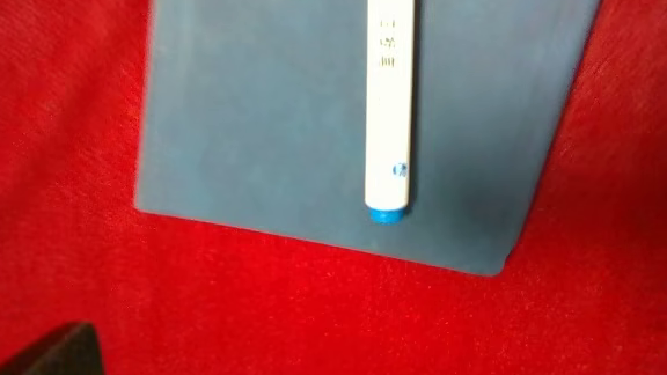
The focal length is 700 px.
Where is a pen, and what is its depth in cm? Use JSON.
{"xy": [391, 72], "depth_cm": 24.7}
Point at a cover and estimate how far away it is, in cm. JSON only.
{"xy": [246, 83], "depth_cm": 26.0}
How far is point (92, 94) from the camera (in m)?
0.278
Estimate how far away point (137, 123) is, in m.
0.282
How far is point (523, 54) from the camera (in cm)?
25.7
